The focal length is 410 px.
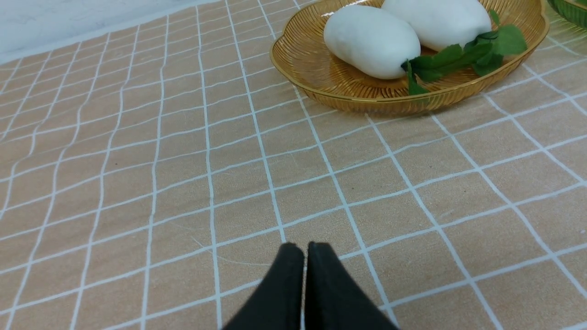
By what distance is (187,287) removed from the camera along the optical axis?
0.270 metres

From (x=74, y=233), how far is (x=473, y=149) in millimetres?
315

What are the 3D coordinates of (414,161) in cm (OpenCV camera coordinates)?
(8.9, -0.6, 31.0)

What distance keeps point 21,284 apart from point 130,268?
0.283 ft

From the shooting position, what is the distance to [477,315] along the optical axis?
0.718 feet

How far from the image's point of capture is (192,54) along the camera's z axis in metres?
0.541

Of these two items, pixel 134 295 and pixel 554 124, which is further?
pixel 554 124

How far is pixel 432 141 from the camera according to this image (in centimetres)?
32.2

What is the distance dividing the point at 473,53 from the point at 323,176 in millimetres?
163

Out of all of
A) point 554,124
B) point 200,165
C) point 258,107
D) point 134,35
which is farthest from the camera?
point 134,35

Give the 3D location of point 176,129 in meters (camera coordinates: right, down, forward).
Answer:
(-0.119, -0.041, 0.415)

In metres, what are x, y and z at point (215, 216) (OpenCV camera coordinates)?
(-0.060, 0.035, 0.312)

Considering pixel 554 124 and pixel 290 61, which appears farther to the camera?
pixel 290 61

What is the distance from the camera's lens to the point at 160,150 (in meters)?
0.393

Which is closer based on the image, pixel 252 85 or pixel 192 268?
pixel 192 268

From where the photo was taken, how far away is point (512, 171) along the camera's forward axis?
0.284 meters

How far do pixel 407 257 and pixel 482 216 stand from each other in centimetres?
5.6

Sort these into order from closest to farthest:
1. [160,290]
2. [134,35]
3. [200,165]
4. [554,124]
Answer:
1. [160,290]
2. [554,124]
3. [200,165]
4. [134,35]

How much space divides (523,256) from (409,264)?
0.063 m

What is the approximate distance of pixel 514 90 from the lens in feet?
1.136

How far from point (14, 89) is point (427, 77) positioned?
551 millimetres

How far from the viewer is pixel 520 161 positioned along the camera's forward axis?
28.9 centimetres

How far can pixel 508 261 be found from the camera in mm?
237
